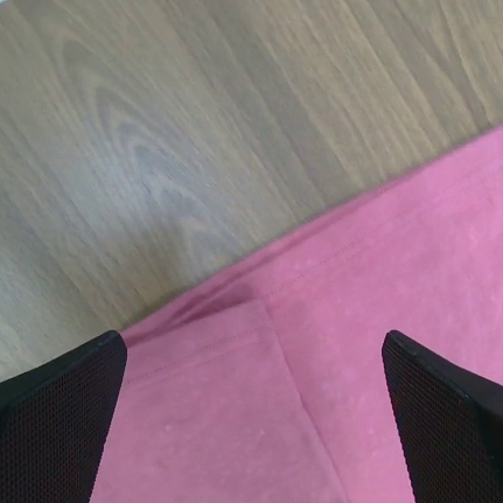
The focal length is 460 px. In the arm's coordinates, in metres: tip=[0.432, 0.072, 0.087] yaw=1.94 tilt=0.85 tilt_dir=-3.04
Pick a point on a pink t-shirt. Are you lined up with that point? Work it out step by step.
Pink t-shirt: at (244, 467)
Where the gripper would land if lowered vertically: (215, 316)
Error right in the picture ≈ 0.014 m
Error up in the picture ≈ -0.076 m
Picture right, in the arm's axes = (cos(yaw), sin(yaw)) = (cos(1.94), sin(1.94)) = (-0.361, 0.933)
Picture up, in the arm's axes = (-sin(yaw), cos(yaw)) = (-0.933, -0.361)
Move = error right × picture right + error up × picture up = 0.014 × (-0.361, 0.933) + (-0.076) × (-0.933, -0.361) = (0.066, 0.040) m
New position = tip + move = (0.432, 0.072) + (0.066, 0.040) = (0.498, 0.112) m
Distance to move = √(0.066² + 0.040²) = 0.077 m
Lined up (within 0.02 m)? 0.077 ≥ 0.02, so no
